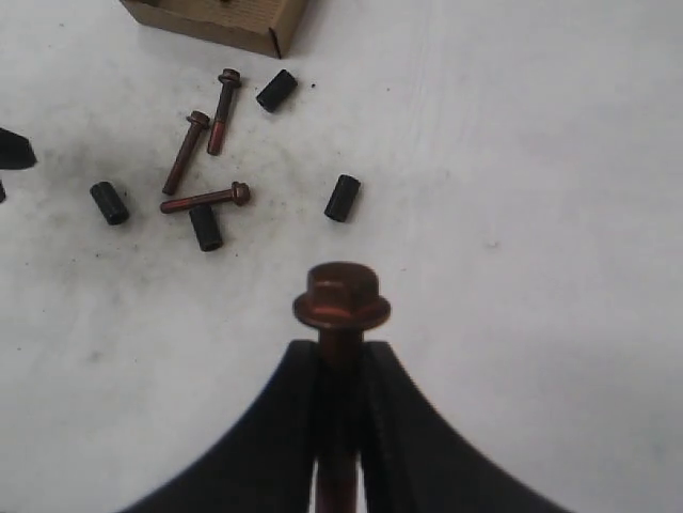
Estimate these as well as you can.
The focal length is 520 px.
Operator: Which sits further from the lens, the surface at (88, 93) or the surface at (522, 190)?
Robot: I'd go with the surface at (88, 93).
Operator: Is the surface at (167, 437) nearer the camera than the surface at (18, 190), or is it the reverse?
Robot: The surface at (167, 437), it seems.
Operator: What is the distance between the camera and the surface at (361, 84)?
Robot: That's 43.9 centimetres.
